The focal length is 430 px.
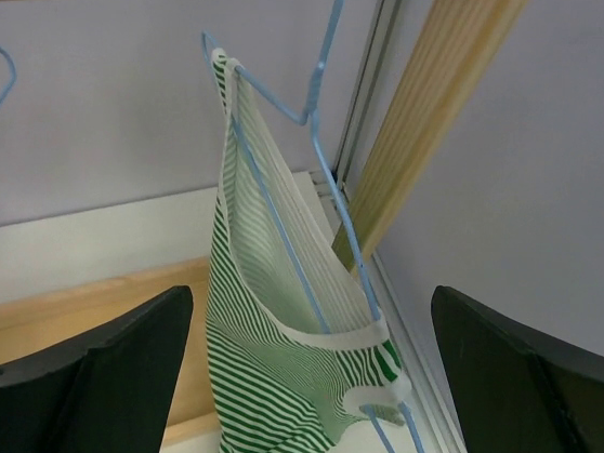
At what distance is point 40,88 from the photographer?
517mm

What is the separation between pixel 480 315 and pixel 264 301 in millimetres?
272

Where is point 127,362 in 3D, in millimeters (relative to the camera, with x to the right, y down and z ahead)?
(-41, 32, 99)

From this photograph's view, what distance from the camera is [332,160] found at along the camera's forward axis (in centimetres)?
82.6

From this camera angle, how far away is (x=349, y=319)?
0.258 meters

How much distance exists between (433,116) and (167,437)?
0.479 metres

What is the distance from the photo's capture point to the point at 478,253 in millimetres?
507

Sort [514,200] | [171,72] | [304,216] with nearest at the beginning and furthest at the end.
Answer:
[304,216]
[514,200]
[171,72]

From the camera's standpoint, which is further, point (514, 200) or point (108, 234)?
point (108, 234)

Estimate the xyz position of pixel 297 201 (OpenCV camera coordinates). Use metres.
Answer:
(-0.003, -0.017, 0.295)

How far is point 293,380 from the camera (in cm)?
47.4

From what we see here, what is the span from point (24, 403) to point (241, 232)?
0.328m

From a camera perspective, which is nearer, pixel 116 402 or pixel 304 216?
pixel 116 402

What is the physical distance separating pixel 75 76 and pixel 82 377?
0.539 metres

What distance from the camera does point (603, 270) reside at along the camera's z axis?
35.3 centimetres

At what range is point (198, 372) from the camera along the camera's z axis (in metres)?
0.600

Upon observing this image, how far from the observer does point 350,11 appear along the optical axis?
566 mm

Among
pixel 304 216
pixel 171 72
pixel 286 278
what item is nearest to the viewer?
pixel 304 216

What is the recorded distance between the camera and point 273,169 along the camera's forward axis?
314mm

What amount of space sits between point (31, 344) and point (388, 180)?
1.824 feet

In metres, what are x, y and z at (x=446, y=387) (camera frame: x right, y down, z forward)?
(0.224, 0.250, 0.640)

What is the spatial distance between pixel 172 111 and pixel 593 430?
0.626 metres

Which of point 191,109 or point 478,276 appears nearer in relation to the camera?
point 478,276
